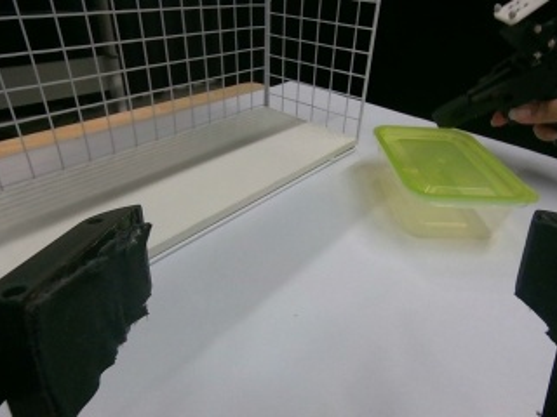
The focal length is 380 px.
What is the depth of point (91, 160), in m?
0.376
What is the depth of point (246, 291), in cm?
26.5
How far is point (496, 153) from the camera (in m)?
0.500
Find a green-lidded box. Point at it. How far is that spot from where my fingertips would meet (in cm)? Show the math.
Where the fingertips would meet: at (329, 233), depth ≈ 11.4 cm
Green-lidded box: at (453, 186), depth ≈ 31.5 cm
Ahead = object depth - fingertip depth = 31.5 - 11.4 = 20.1 cm
Right of the fingertips ≈ 12.0 cm
Down from the fingertips ≈ -2.6 cm
Total distance = sqrt(ahead^2 + right^2 + down^2) = sqrt(20.1^2 + 12.0^2 + (-2.6)^2) = 23.6 cm
